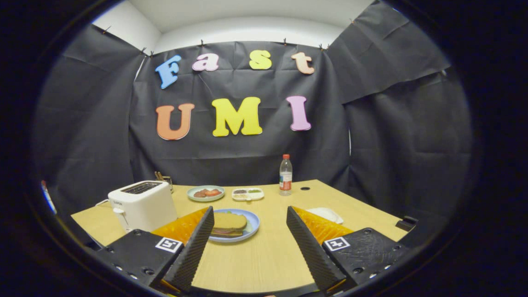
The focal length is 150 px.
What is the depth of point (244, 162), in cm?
102.5
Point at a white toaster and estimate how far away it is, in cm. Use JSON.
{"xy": [142, 205], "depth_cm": 24.8}
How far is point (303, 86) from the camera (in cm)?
106.9
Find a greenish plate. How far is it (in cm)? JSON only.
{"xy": [205, 193], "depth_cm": 69.0}
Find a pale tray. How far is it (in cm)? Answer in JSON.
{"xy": [326, 213], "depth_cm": 38.4}
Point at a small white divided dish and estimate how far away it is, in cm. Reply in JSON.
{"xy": [248, 194], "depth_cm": 70.1}
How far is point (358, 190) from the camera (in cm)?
90.6
